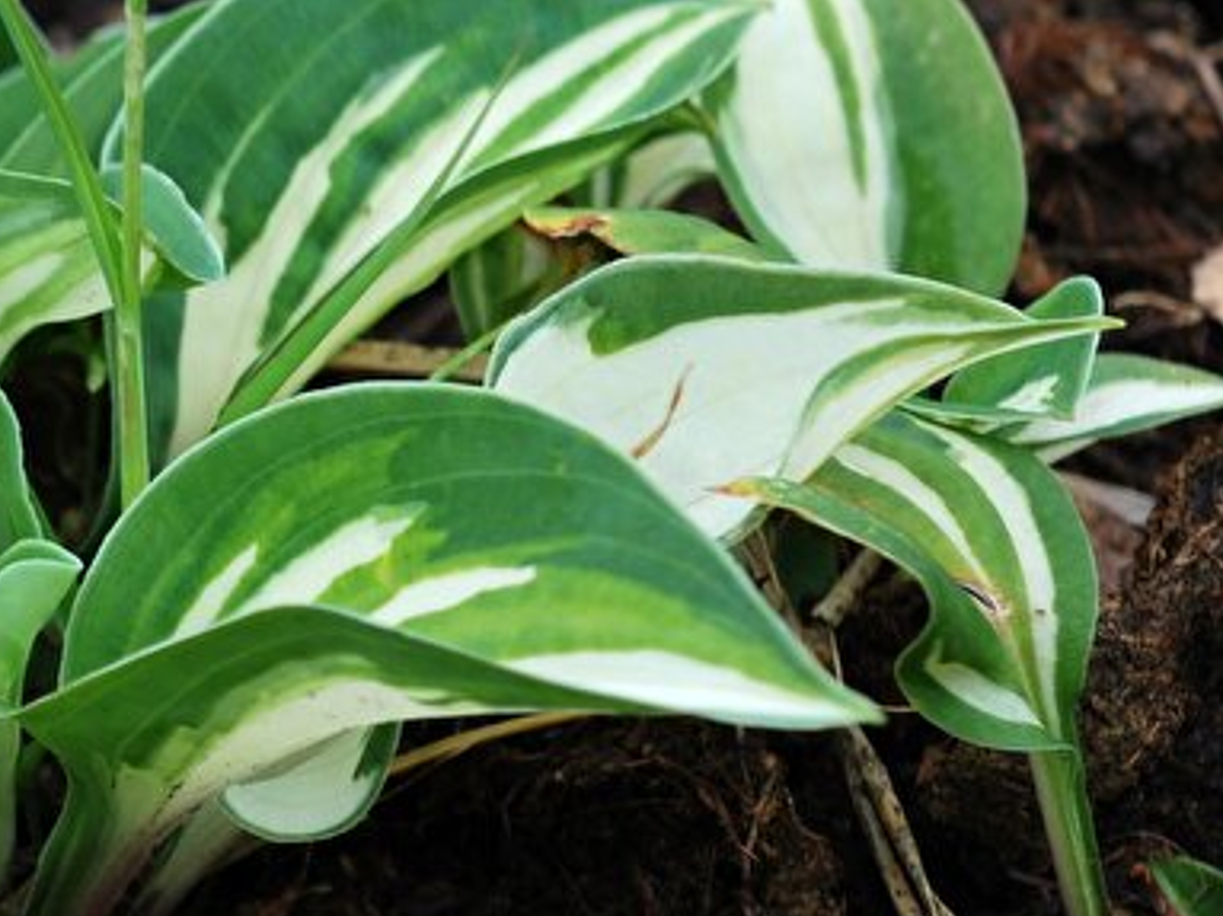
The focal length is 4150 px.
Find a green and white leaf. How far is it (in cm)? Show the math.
Pixel: (378, 620)
Edges: (27, 716), (704, 537)
Size in the image = sqrt((704 - 27)**2 + (716 - 537)**2) = 700 px
Actual size ~ 6.6 cm
Distance = focal length * actual size / size in the image = 4150 * 6.6 / 700 = 39.1 cm
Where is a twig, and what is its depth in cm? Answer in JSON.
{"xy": [908, 850], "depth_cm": 45.4}
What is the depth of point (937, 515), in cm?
43.4
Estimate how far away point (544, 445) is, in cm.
38.5
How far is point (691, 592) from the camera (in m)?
0.37
